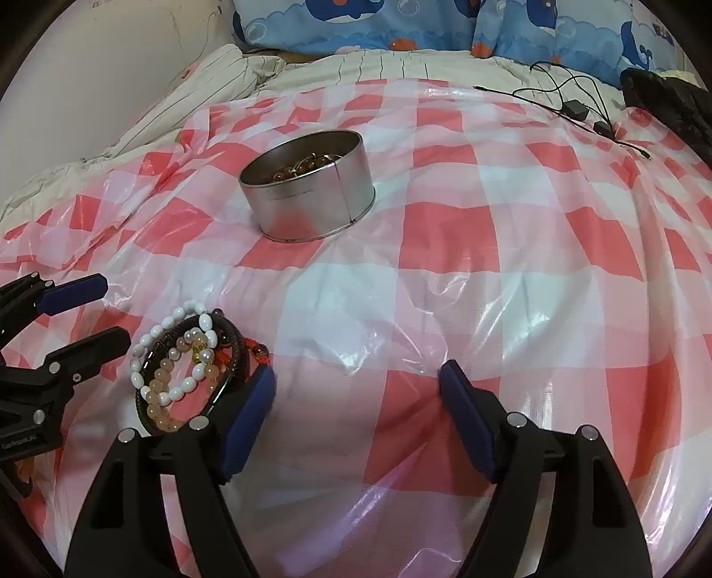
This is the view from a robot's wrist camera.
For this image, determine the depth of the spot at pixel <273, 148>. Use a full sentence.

The camera sees the spot at pixel <273, 148> at a depth of 20.7 centimetres.

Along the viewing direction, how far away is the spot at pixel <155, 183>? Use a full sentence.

The spot at pixel <155, 183> is at a depth of 26.3 centimetres.

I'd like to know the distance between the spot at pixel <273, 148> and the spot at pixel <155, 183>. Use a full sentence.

The segment joining the spot at pixel <273, 148> and the spot at pixel <155, 183> has a length of 19.8 centimetres.

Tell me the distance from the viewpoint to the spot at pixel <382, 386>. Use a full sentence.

In this image, the depth of the spot at pixel <382, 386> is roughly 10.7 centimetres.

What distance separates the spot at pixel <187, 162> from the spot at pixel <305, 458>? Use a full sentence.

Going straight from the spot at pixel <187, 162> to the spot at pixel <305, 458> covers 41.5 centimetres.

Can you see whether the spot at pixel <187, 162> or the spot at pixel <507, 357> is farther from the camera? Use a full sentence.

When the spot at pixel <187, 162> and the spot at pixel <507, 357> are compared by camera distance, the farther is the spot at pixel <187, 162>.

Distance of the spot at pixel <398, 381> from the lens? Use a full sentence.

Looking through the camera, the spot at pixel <398, 381> is about 10.7 centimetres away.

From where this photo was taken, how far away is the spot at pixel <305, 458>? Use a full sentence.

Measured from the camera, the spot at pixel <305, 458> is 9.4 centimetres away.

